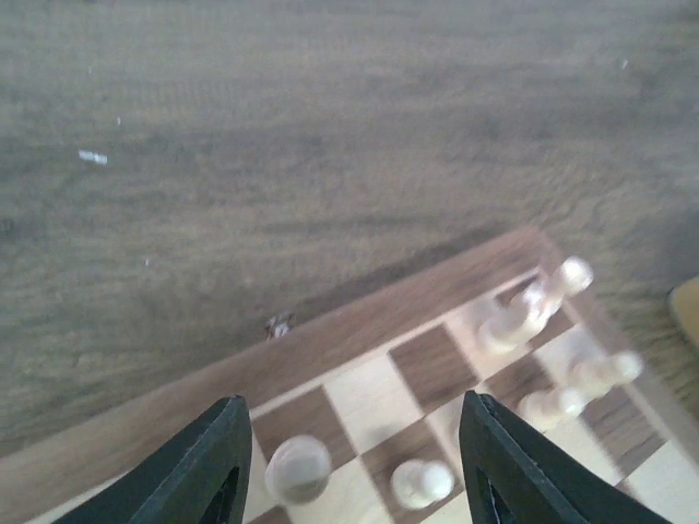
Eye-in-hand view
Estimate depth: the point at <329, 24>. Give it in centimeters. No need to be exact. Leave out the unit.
33
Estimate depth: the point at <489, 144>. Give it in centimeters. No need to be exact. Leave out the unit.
29
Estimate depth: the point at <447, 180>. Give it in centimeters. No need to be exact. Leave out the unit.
27
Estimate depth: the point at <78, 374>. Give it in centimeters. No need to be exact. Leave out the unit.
18
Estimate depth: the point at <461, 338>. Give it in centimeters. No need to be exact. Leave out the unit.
19
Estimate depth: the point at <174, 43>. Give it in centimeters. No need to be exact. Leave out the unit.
28
